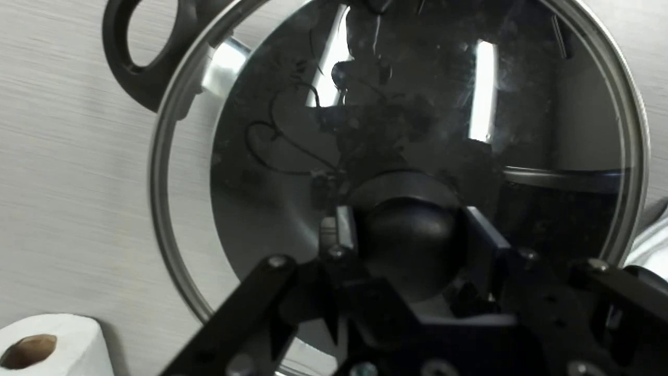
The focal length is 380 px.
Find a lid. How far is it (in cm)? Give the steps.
Pixel: (469, 93)
Edge pixels: (150, 170), (640, 102)
Size in pixels = sqrt((640 - 150)^2 + (170 - 102)^2) = 495 px
Real size ≈ 24.4 cm
Distance = focal length * real size / size in pixels = 380 * 24.4 / 495 = 18.7 cm
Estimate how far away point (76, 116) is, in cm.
32.2
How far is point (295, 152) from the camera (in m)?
0.194
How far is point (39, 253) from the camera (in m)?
0.368
